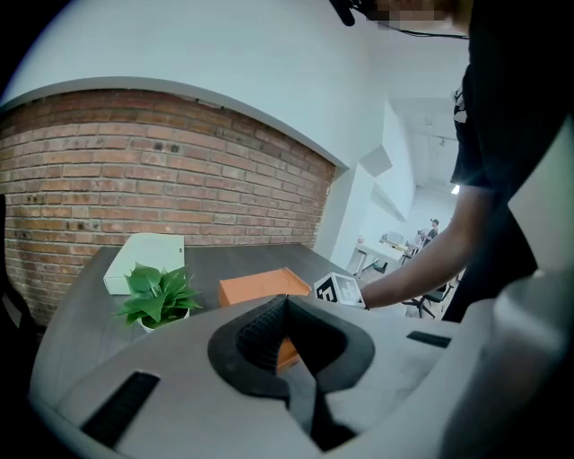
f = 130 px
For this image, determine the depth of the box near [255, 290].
0.365 m
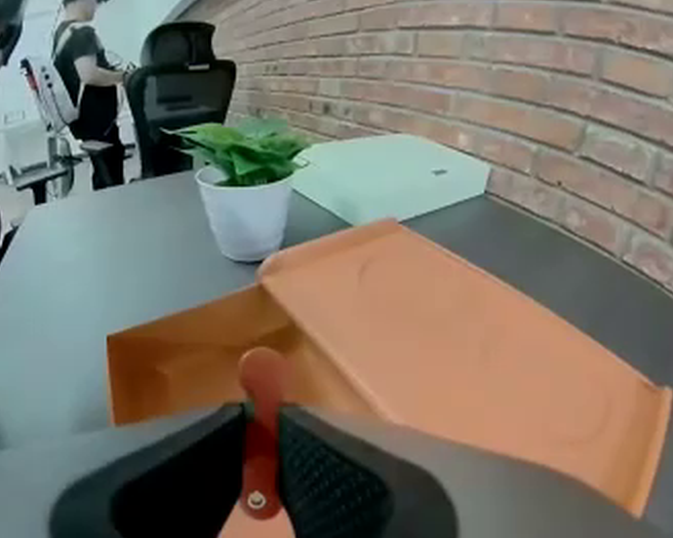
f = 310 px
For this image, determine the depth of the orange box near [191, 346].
0.224 m
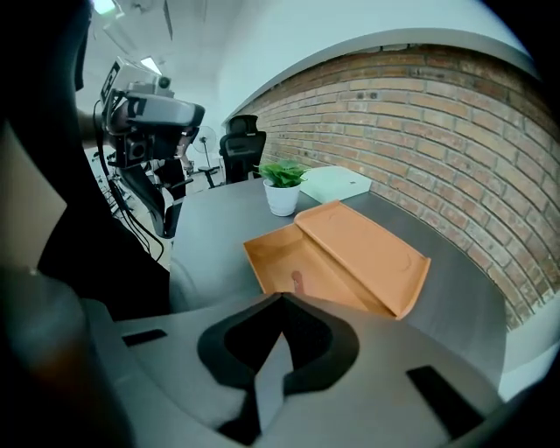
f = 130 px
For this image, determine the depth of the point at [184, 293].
0.217 m
